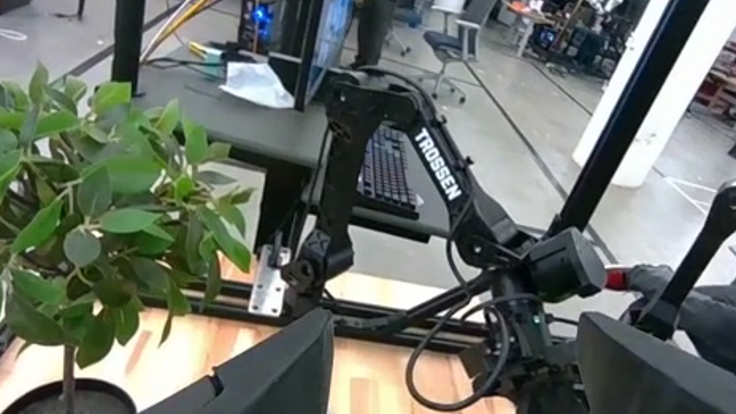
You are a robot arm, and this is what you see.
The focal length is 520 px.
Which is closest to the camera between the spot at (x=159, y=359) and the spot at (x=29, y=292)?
The spot at (x=29, y=292) is closest.
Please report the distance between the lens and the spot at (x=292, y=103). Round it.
Estimated at 119 centimetres.
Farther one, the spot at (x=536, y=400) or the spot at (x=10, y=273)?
That would be the spot at (x=536, y=400).
